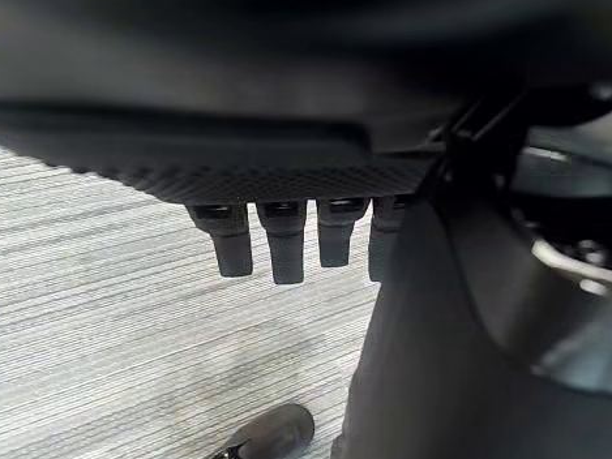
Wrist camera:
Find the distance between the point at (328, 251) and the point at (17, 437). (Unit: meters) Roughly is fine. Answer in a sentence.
The point at (17, 437) lies at a distance from the point at (328, 251) of about 0.55 meters.

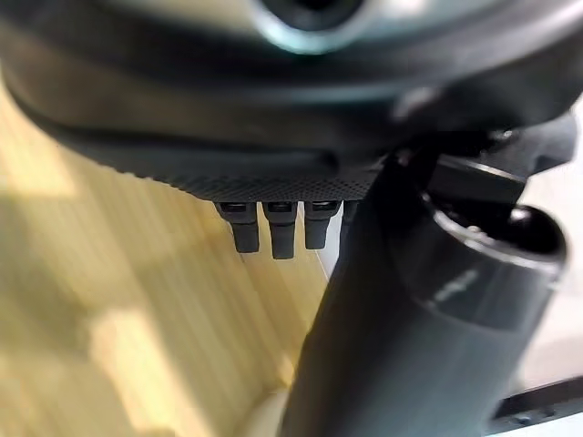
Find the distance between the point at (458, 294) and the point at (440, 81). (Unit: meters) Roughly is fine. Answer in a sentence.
The point at (440, 81) lies at a distance from the point at (458, 294) of about 0.04 meters.

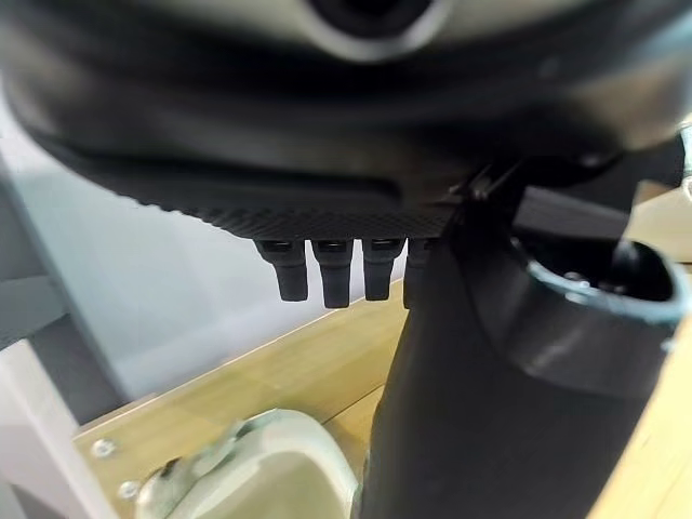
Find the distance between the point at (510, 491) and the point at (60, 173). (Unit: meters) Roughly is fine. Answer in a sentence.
The point at (60, 173) lies at a distance from the point at (510, 491) of about 0.26 meters.

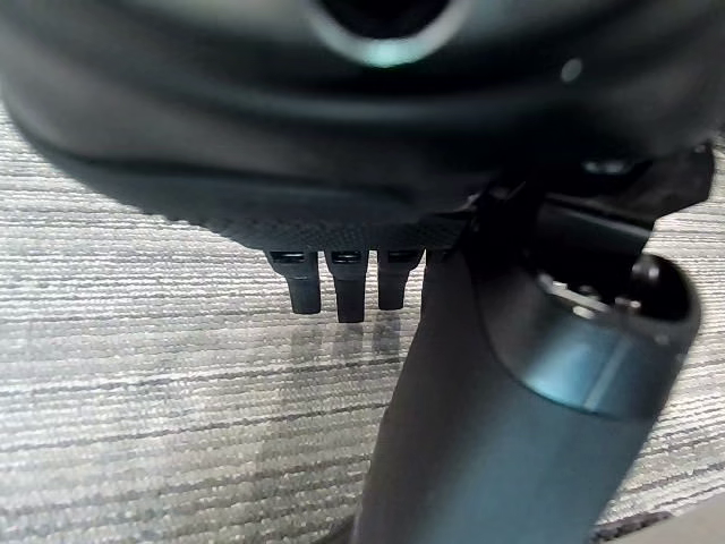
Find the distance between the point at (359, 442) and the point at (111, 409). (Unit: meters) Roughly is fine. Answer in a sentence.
The point at (111, 409) lies at a distance from the point at (359, 442) of about 0.11 meters.

